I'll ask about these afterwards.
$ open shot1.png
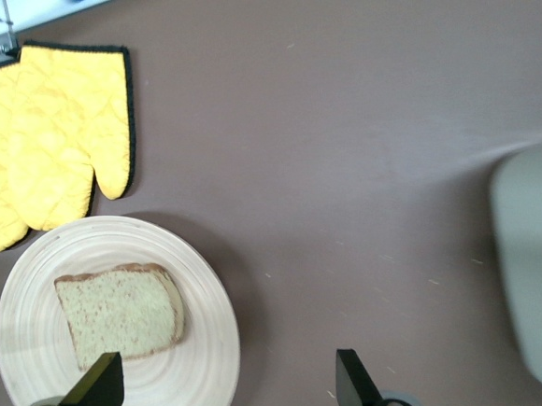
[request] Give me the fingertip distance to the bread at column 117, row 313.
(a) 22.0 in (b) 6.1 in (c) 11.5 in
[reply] (c)
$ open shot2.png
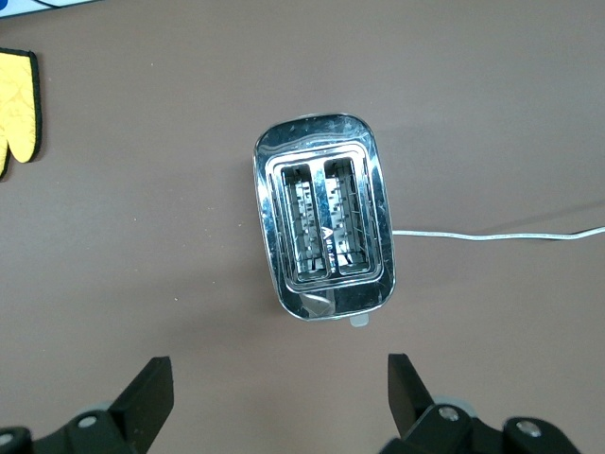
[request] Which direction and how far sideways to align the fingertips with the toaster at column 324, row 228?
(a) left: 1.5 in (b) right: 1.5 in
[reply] (b)
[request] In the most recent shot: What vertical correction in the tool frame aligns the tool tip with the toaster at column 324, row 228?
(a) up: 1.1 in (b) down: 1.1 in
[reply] (a)
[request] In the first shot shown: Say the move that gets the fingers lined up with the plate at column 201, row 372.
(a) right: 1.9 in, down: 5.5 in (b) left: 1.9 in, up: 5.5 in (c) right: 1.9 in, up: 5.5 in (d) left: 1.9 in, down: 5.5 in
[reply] (d)
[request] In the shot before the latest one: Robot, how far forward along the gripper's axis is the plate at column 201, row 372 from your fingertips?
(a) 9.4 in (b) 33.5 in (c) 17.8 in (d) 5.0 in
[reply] (a)
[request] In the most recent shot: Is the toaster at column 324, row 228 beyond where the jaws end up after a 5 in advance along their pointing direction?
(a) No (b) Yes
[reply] (b)
